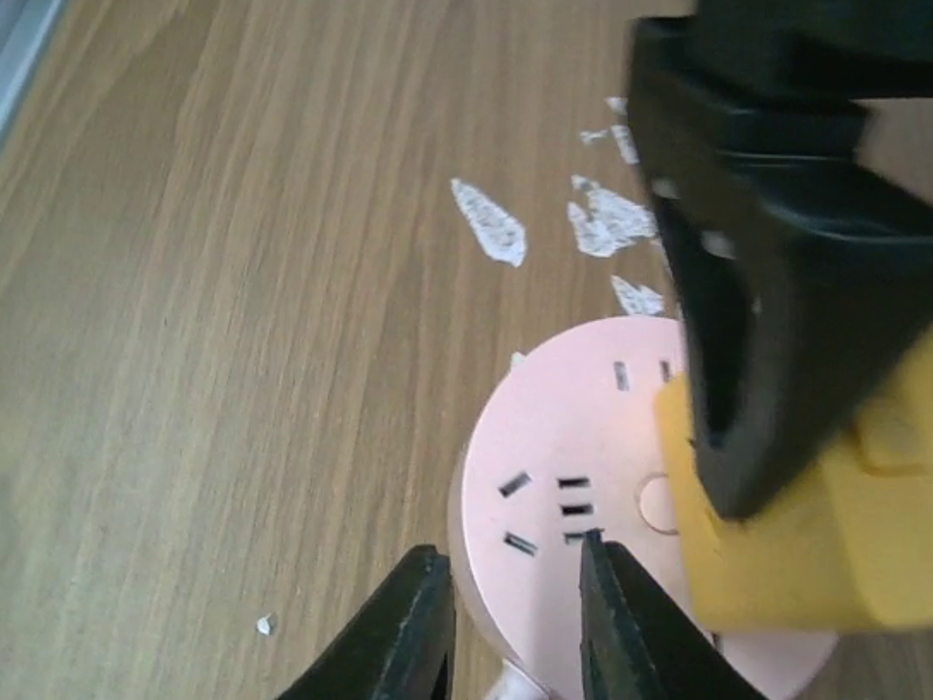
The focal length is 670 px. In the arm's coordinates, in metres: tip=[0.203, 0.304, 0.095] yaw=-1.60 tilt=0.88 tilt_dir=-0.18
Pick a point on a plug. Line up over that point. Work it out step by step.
Plug: pixel (896, 537)
Going straight down, the gripper lands at: (472, 600)
Gap right in the image ≈ 0.059 m
Gap up in the image ≈ 0.006 m
Image right, in the arm's axes = (cos(yaw), sin(yaw)) = (cos(-1.60), sin(-1.60)) = (-0.029, -1.000)
Image up, in the arm's axes = (-sin(yaw), cos(yaw)) = (1.000, -0.029)
Move = gap right · image right + gap up · image up = 0.059 · (-0.029, -1.000) + 0.006 · (1.000, -0.029) = (0.004, -0.059) m
Goal = tip + move = (0.203, 0.304) + (0.004, -0.059) = (0.207, 0.245) m
Length of the move = √(0.004² + (-0.059)²) = 0.059 m
Lined up to begin with (within 0.02 m)? 0.059 ≥ 0.02, so no
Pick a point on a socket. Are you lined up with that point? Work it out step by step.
Socket: pixel (563, 417)
Going straight down, the gripper lands at: (472, 600)
Gap right in the image ≈ 0.022 m
Gap up in the image ≈ 0.043 m
Image right, in the arm's axes = (cos(yaw), sin(yaw)) = (cos(-1.60), sin(-1.60)) = (-0.029, -1.000)
Image up, in the arm's axes = (-sin(yaw), cos(yaw)) = (1.000, -0.029)
Move = gap right · image right + gap up · image up = 0.022 · (-0.029, -1.000) + 0.043 · (1.000, -0.029) = (0.042, -0.023) m
Goal = tip + move = (0.203, 0.304) + (0.042, -0.023) = (0.245, 0.281) m
Length of the move = √(0.042² + (-0.023)²) = 0.048 m
Lined up (within 0.02 m)? 0.048 ≥ 0.02, so no
